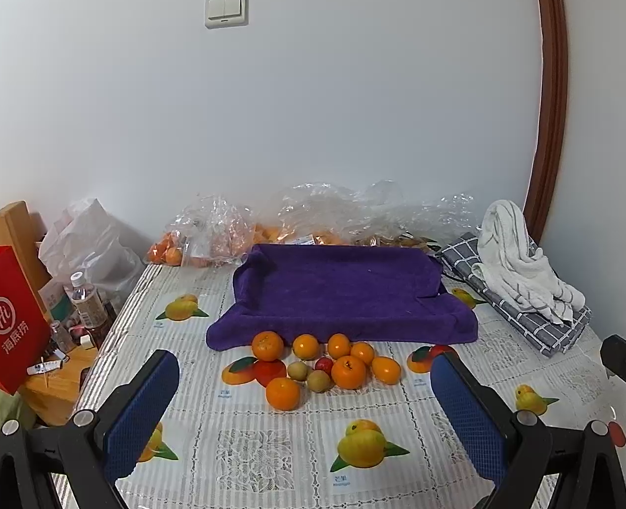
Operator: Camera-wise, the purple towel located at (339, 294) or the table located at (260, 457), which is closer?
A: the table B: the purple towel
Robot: A
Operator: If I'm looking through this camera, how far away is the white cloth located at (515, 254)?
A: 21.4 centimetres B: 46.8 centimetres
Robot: B
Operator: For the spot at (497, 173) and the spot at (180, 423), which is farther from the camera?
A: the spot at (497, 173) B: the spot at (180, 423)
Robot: A
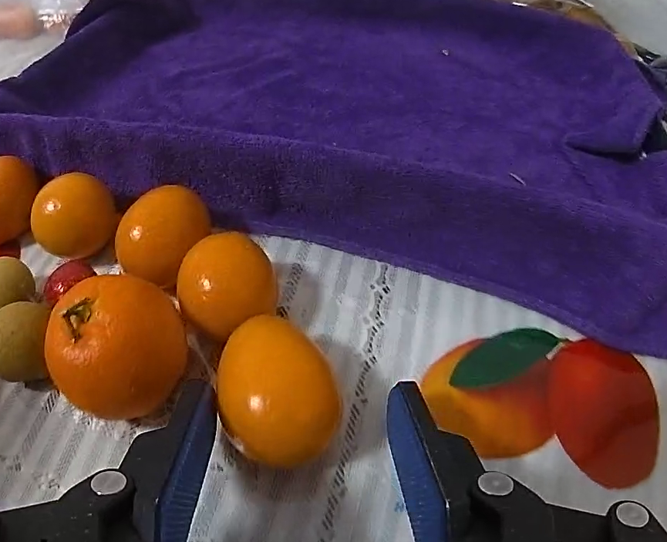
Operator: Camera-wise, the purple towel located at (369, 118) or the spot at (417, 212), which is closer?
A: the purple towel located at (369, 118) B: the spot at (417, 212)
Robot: B
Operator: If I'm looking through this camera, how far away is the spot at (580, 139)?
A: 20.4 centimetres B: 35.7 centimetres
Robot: A
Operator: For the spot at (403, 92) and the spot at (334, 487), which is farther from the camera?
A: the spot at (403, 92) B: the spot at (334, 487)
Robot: A
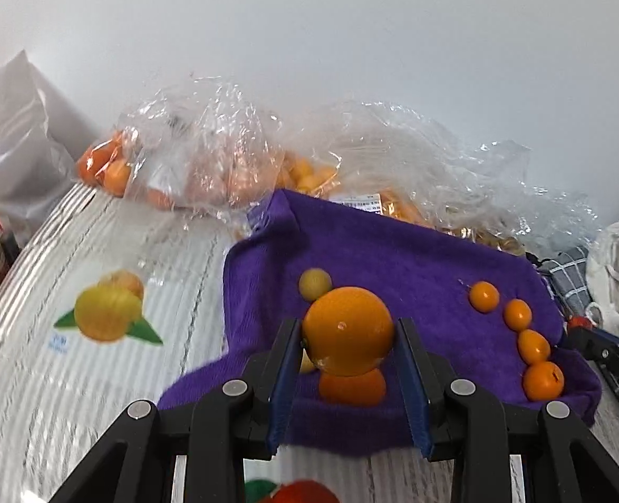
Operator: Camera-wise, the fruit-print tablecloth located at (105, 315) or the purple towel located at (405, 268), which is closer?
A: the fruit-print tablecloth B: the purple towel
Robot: A
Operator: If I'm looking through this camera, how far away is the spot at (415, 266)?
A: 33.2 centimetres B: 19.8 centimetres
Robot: A
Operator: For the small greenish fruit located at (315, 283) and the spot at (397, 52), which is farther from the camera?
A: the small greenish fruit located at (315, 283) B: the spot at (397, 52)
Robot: B
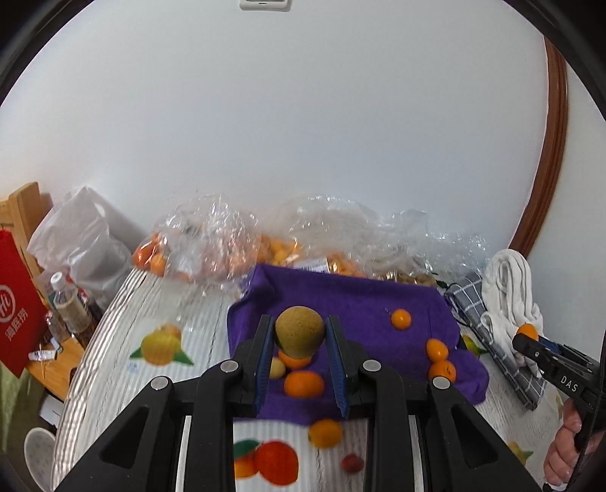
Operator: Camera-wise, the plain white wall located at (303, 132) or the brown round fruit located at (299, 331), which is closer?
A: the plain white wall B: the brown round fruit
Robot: B
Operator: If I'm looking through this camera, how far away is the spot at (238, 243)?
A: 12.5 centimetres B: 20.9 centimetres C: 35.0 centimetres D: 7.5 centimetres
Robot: C
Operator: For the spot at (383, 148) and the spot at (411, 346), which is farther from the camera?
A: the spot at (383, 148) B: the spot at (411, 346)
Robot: A
